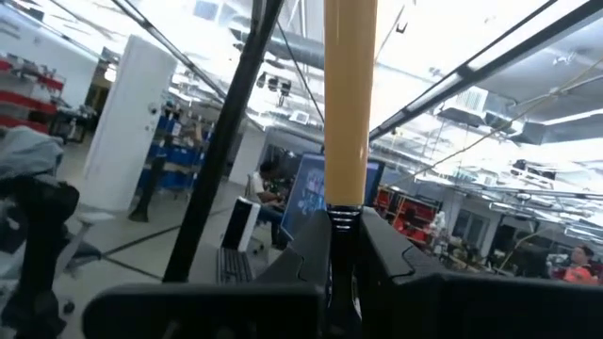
From the lens, the surface at <458, 214> is about 490cm away.
The range from the camera to the surface at <527, 74> is 293cm.
The camera's distance to the surface at <300, 107> comes out to 464cm.
The distance from the camera to the surface at <218, 87> is 471cm.
The camera's distance to the surface at <126, 227> comes out to 348cm.
As the crow flies, the surface at <300, 107> to the surface at <126, 227> is 280cm.
Looking at the surface at <18, 156> and the surface at <462, 44>, what sits nearer the lens is the surface at <18, 156>.
